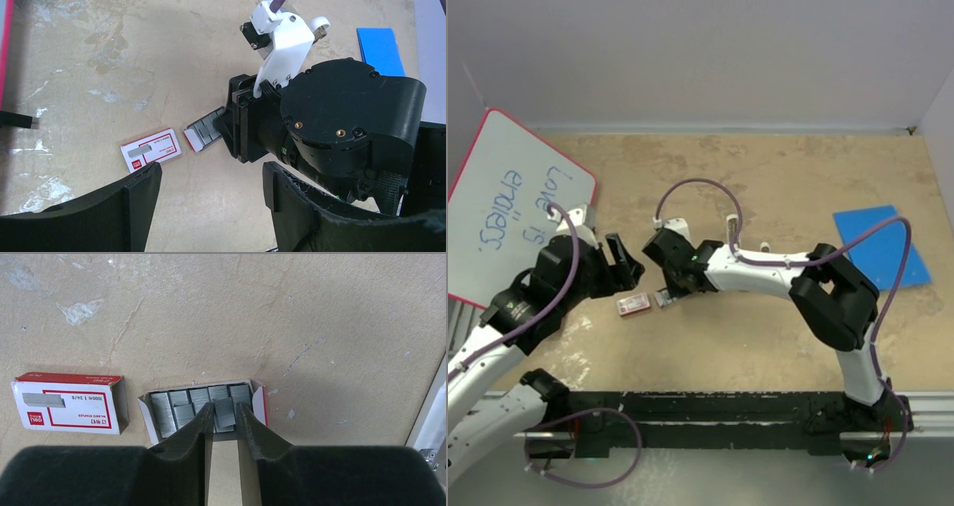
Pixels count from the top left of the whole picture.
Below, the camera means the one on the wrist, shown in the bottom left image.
How long is a straight line from the fingertips to the staples at (x=197, y=399) in mm? Leave out the unit.
19
How long is a straight line from the fingertips to the box at (x=68, y=403) in mm? Leave out the unit.
104
